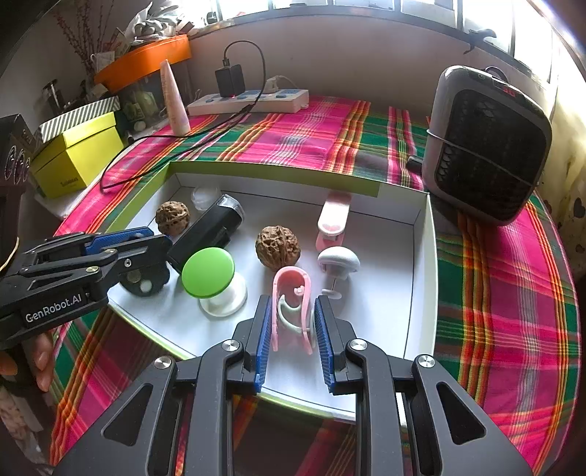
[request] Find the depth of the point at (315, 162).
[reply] The estimated depth of the point at (315, 162) from the camera is 23 centimetres.
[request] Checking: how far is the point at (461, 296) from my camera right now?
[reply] The image puts the point at (461, 296) at a depth of 13 centimetres.
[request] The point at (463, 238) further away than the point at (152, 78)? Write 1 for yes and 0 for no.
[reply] 0
